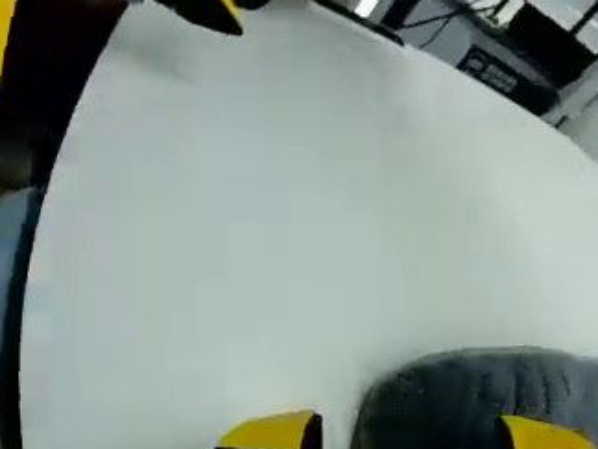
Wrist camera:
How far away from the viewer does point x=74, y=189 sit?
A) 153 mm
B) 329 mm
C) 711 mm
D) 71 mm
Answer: A
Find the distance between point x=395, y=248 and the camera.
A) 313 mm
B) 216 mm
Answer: B
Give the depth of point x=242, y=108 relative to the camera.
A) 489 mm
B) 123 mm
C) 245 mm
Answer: C
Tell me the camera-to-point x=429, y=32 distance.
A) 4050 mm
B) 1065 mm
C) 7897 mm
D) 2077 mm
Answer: D
